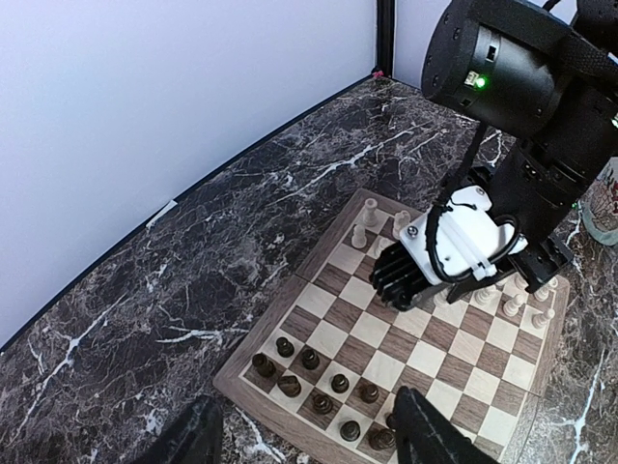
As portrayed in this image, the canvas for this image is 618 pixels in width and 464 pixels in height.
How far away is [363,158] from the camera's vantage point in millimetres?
493

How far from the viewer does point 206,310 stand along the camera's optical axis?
36.3 centimetres

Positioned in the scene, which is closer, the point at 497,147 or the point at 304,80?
the point at 497,147

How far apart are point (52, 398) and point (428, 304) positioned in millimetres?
460

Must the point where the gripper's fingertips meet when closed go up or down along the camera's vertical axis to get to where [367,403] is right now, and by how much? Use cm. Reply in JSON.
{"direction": "down", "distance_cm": 9.4}

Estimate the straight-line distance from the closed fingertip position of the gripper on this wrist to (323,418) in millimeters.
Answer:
197

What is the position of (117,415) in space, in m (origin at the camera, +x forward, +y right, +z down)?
(0.289, -0.202, 0.200)

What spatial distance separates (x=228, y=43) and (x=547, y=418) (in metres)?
0.620

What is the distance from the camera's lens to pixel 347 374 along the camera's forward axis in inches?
11.01

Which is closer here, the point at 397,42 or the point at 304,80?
the point at 304,80

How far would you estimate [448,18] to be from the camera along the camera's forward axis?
12.8cm

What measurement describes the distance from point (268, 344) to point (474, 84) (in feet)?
0.899

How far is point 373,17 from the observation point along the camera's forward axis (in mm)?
606

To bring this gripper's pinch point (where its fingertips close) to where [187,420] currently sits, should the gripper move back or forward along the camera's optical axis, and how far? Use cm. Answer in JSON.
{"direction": "back", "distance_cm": 2.1}

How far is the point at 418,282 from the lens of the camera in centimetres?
17.4

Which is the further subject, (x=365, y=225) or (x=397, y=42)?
(x=397, y=42)

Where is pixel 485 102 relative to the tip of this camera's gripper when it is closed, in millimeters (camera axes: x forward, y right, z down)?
(36, 82, -114)

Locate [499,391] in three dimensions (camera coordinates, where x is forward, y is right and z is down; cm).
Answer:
(24.4, 18.3, 14.5)

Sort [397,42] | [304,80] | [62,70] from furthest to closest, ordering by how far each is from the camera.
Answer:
[397,42], [304,80], [62,70]

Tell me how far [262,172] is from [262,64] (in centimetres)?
18.4

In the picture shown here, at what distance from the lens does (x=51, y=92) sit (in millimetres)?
288

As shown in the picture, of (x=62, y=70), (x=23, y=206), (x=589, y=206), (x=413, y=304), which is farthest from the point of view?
(x=589, y=206)

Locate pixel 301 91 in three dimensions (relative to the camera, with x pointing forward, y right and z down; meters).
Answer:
(0.587, 0.002, -0.267)

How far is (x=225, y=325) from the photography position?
0.350 m

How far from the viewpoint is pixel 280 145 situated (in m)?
0.534

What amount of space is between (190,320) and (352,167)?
1.014 feet

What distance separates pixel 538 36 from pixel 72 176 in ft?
1.585
